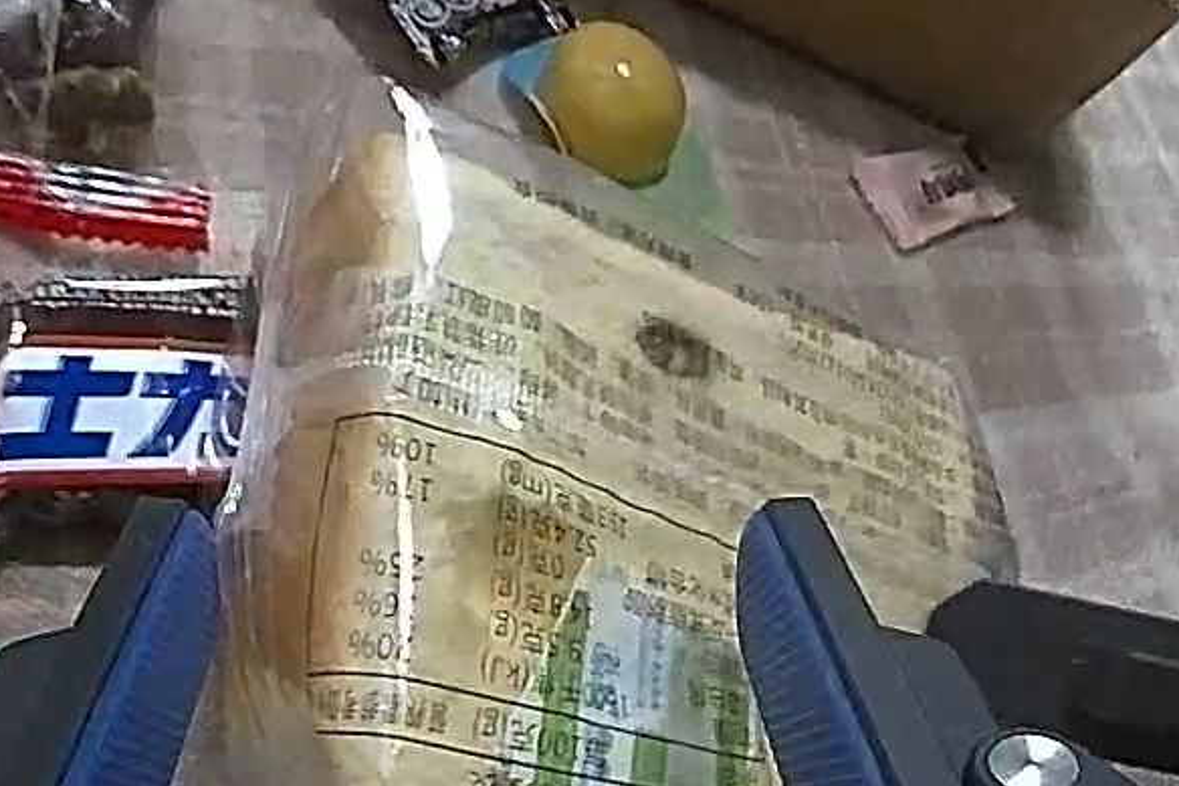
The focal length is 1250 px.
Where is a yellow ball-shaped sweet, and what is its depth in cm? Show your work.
Position in the image: (612, 100)
Edge pixels: (542, 63), (681, 133)
Size in pixels = sqrt((681 - 542)**2 + (133 - 63)**2) = 156 px
Real size ~ 2.8 cm
Depth = focal length * real size / size in pixels = 1250 * 2.8 / 156 = 22.4 cm
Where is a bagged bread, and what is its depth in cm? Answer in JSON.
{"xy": [523, 401], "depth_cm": 13.3}
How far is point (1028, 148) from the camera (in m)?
0.306
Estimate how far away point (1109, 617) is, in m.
0.134
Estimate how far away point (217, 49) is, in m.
0.203
